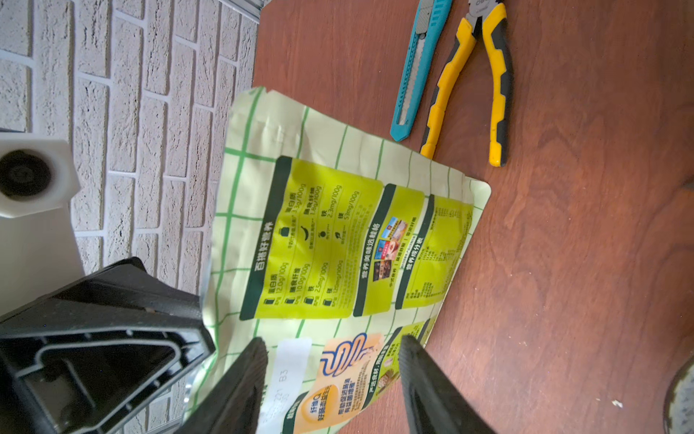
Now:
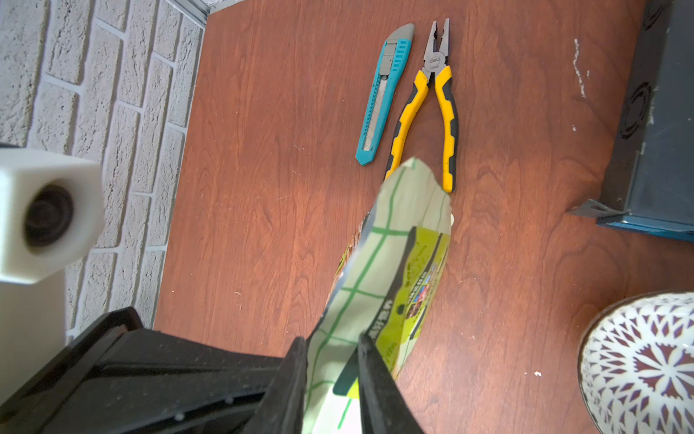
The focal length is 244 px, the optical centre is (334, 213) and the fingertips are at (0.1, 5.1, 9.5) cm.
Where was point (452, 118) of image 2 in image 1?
[504, 72]
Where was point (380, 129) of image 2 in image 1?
[416, 98]
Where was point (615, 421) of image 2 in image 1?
out of view
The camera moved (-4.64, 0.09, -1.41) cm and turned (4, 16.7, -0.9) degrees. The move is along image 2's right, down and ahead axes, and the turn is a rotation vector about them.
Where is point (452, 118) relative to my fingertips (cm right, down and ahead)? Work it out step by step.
Match in image 1: (504, 72)
Lens distortion: small
With the camera's turn undone = (504, 72) rotated by (-4, -16.7, 0.9) degrees = (412, 113)
Disparity in x = 412 - 452 = -40 px
Pixels from centre = 412 - 334 = 78 px
Depth = (focal length * move right - pixels from centre * move ahead) / disparity = (244 * (-4.64) - 78 * (-1.41)) / (-40) = (-1132.16 - (-109.98)) / (-40) = -1022.18 / (-40) = 25.6 cm
Right of the camera ≈ 12.4 cm
Down from the camera ≈ -9.2 cm
Offset = (right, down, depth) - fingertips = (12.4, -9.2, 25.6) - (0.1, 5.1, 9.5) = (12.3, -14.3, 16.1) cm
Would the fingertips close on that exact spot? no
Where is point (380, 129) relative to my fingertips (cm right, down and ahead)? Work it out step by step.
Match in image 1: (416, 98)
Lens distortion: small
With the camera's turn undone = (416, 98) rotated by (-4, -16.7, 0.9) degrees = (342, 124)
Disparity in x = 342 - 380 = -38 px
Pixels from centre = 342 - 334 = 8 px
Depth = (focal length * move right - pixels from centre * move ahead) / disparity = (244 * (-4.64) - 8 * (-1.41)) / (-38) = (-1132.16 - (-11.28)) / (-38) = -1120.88 / (-38) = 29.5 cm
Right of the camera ≈ 5.5 cm
Down from the camera ≈ -9.5 cm
Offset = (right, down, depth) - fingertips = (5.5, -9.5, 29.5) - (0.1, 5.1, 9.5) = (5.4, -14.6, 20.0) cm
Would the fingertips close on that exact spot? no
